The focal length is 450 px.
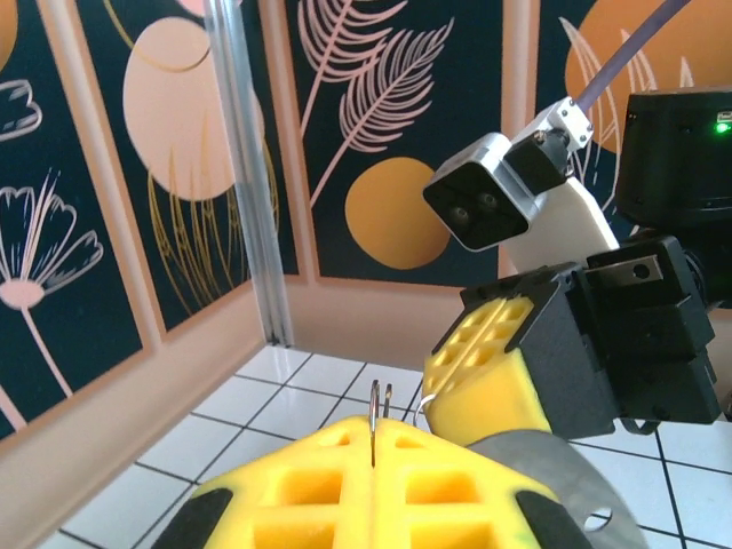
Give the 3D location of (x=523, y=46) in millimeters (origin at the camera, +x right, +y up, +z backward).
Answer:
(200, 289, -563)

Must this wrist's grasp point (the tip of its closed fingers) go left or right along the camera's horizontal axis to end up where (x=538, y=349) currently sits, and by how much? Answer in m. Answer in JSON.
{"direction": "right", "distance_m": 0.060}

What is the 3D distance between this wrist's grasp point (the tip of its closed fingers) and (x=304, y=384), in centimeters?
62.2

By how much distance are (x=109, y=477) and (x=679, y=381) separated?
61.3 centimetres

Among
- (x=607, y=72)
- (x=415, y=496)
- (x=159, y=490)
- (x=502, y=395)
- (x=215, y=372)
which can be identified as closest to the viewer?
(x=415, y=496)

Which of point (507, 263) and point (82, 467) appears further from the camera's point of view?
point (507, 263)

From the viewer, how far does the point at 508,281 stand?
21.0 cm

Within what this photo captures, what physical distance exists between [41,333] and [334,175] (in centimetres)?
44.9

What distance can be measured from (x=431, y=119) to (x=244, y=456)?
517 mm

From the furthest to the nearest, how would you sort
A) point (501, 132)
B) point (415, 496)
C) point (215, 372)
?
point (215, 372), point (501, 132), point (415, 496)

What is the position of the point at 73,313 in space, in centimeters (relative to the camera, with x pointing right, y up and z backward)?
(-33.4, -4.3, -51.7)

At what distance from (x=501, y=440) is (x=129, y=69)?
2.026ft

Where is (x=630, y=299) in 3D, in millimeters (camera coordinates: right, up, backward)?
(106, -9, -179)

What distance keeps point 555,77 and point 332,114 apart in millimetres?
316

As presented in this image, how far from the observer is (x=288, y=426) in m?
0.610

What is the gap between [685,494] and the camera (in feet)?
1.510

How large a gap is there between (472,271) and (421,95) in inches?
10.67

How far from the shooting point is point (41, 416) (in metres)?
0.490

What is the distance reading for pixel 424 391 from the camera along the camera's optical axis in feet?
0.568

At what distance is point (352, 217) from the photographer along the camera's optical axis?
0.747 m

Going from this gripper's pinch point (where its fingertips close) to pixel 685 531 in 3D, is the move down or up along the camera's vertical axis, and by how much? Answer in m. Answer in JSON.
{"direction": "down", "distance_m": 0.206}

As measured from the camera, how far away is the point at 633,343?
17.7cm

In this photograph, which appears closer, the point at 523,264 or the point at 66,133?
the point at 523,264

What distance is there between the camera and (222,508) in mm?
60

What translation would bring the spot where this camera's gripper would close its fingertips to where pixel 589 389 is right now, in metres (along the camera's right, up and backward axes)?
(0.082, -0.007, -0.072)

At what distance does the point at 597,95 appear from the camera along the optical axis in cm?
20.1
